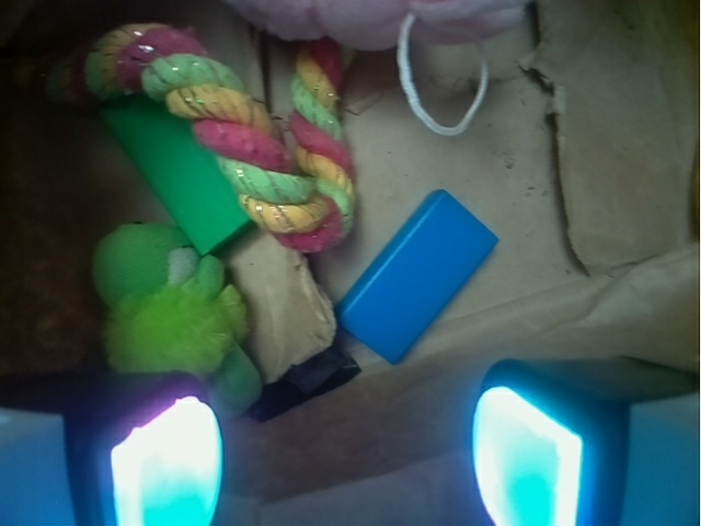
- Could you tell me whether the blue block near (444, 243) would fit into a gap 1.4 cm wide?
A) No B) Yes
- A) No
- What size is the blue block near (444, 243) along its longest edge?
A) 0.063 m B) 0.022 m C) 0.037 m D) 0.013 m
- A) 0.063 m
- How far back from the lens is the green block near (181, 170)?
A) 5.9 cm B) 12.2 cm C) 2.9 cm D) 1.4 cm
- B) 12.2 cm
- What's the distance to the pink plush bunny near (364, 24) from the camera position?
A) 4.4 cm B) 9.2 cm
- B) 9.2 cm
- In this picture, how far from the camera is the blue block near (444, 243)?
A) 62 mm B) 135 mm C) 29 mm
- B) 135 mm
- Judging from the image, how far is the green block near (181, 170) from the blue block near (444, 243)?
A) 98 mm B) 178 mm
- A) 98 mm
